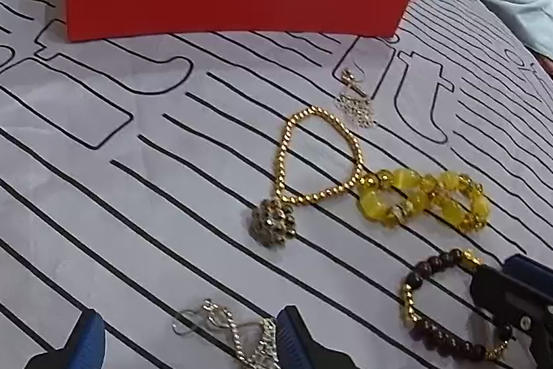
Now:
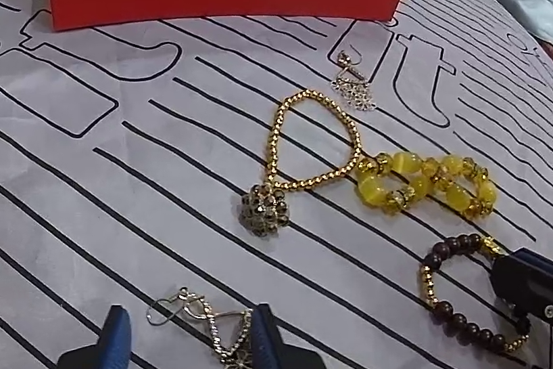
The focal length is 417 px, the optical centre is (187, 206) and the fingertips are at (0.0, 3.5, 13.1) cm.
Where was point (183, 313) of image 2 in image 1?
[206, 323]
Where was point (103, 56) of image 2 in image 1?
[117, 69]
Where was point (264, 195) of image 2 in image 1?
[273, 209]
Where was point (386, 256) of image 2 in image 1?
[385, 268]
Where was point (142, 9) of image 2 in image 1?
[154, 23]
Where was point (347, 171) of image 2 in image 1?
[349, 186]
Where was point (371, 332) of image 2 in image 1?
[370, 339]
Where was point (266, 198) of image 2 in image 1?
[275, 212]
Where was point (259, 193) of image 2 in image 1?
[268, 207]
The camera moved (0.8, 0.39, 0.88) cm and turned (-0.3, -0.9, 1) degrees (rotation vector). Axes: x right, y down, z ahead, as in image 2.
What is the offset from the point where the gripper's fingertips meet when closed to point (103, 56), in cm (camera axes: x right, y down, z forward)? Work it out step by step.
Same point in image 1: (117, 69)
Lens distortion: too large to triangulate
Estimated depth ≈ 19.5 cm
Right of the camera ≈ -4.2 cm
Down from the camera ≈ -7.5 cm
Offset = (right, down, depth) − fingertips = (-4.2, -7.5, 19.5) − (0.0, 3.5, 13.1) = (-4.2, -11.0, 6.4) cm
Between the fingers? no
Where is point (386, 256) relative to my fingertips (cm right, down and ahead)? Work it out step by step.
Same point in image 1: (385, 268)
Lens distortion: too large to triangulate
Estimated depth ≈ 14.9 cm
Right of the camera ≈ 7.8 cm
Down from the camera ≈ 2.0 cm
Offset = (right, down, depth) − fingertips = (7.8, 2.0, 14.9) − (0.0, 3.5, 13.1) = (7.8, -1.5, 1.8) cm
Between the fingers? no
